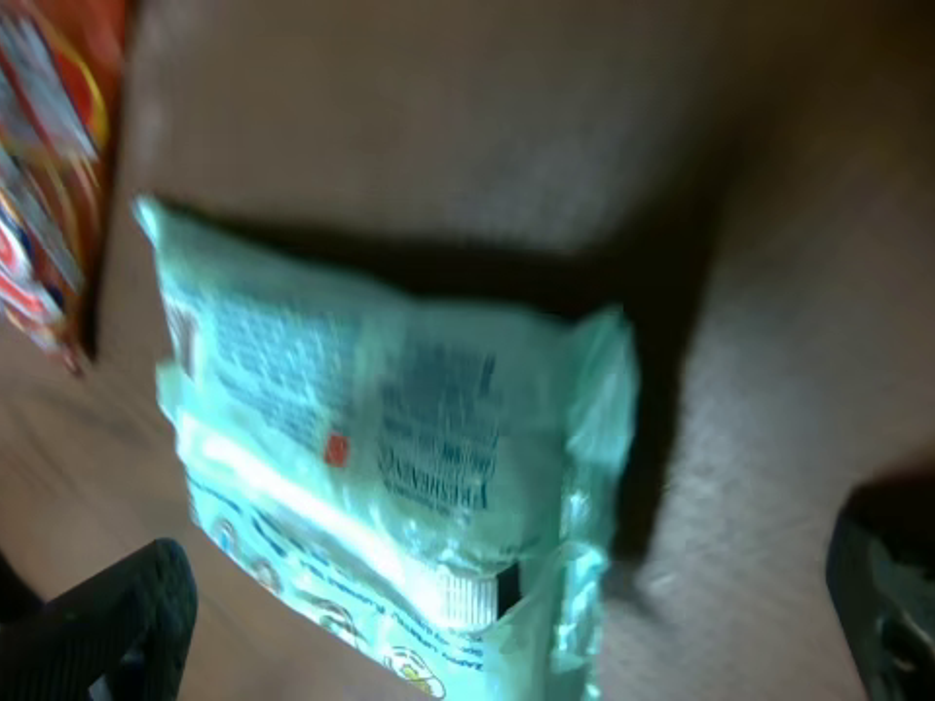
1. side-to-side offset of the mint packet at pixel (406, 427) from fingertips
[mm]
Left: 14 millimeters
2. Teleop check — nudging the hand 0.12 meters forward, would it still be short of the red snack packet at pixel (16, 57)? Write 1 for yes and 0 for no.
0
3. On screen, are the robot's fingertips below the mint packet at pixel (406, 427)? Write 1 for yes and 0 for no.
1
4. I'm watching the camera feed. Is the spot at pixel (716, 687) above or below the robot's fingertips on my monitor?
Below
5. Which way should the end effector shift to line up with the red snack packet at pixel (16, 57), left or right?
Left
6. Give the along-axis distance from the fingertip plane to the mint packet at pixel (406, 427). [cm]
1.4 centimeters
